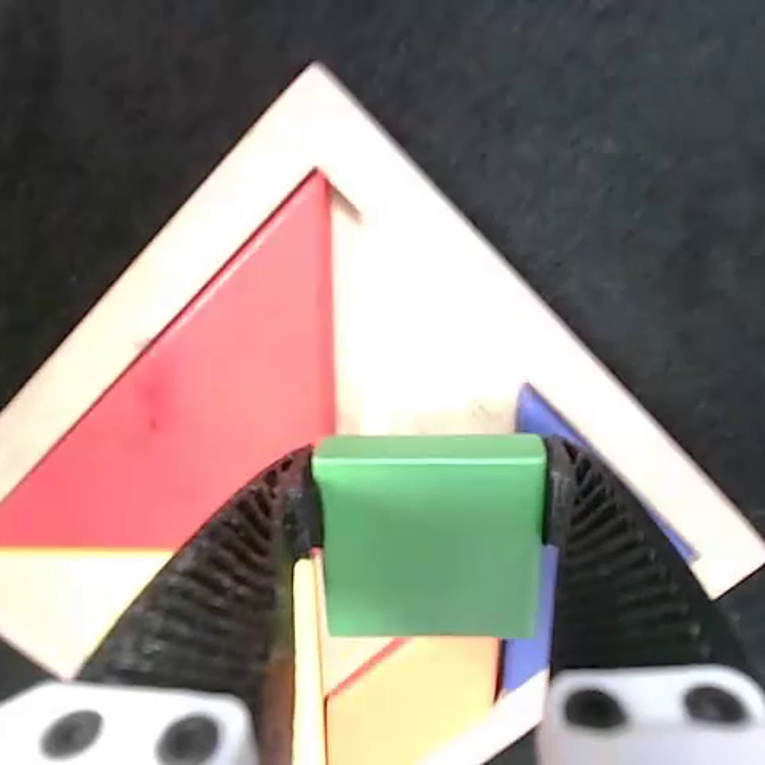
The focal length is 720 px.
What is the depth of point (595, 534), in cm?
10.4
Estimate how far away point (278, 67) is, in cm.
12.0
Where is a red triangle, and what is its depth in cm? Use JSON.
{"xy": [228, 391], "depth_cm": 13.2}
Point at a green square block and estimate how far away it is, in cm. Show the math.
Pixel: (431, 517)
Opposite edges: (325, 535), (541, 535)
Size in pixels = 541 - 325 = 216 px
Actual size ≈ 3.7 cm
Depth = focal length · actual size / size in pixels = 720 · 3.7 / 216 = 12.3 cm
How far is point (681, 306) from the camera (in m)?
0.137
